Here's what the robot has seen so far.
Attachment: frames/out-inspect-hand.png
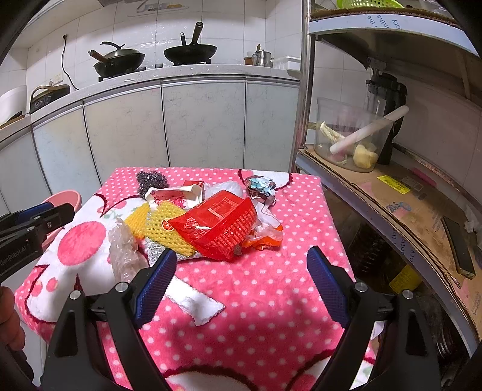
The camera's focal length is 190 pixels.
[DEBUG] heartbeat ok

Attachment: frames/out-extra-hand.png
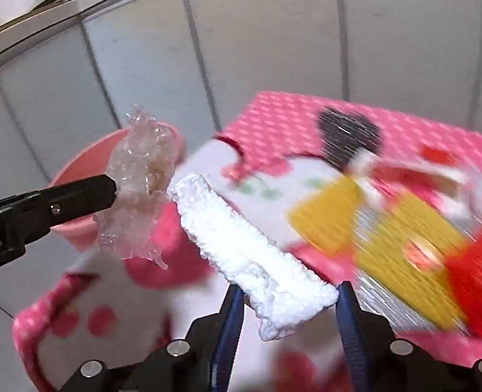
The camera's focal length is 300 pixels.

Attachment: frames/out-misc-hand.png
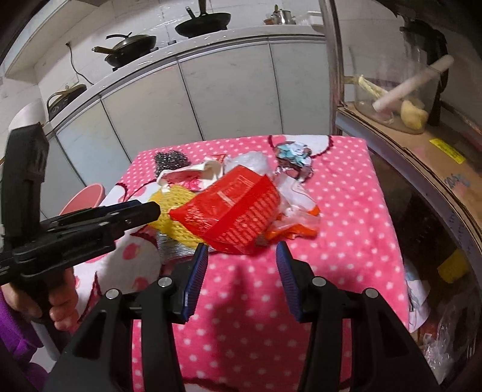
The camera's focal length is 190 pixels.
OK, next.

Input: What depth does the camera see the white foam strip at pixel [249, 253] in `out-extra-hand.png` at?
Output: Estimated at 127 millimetres.
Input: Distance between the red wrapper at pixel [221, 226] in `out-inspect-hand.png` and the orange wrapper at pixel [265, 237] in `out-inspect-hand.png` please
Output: That's roughly 68 millimetres.
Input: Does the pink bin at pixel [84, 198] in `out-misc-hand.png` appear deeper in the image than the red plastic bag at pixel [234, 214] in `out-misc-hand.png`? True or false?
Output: true
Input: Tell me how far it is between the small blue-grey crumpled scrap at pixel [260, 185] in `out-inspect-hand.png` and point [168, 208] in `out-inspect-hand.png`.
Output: About 153 millimetres, straight-line.
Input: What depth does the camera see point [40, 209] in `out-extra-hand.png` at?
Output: Its depth is about 126 millimetres.
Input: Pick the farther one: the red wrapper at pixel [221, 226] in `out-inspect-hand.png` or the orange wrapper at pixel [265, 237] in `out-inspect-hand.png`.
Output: The orange wrapper is the more distant one.
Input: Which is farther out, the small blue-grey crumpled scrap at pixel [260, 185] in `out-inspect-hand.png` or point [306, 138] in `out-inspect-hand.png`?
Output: Point [306, 138] in `out-inspect-hand.png` is the farther one.
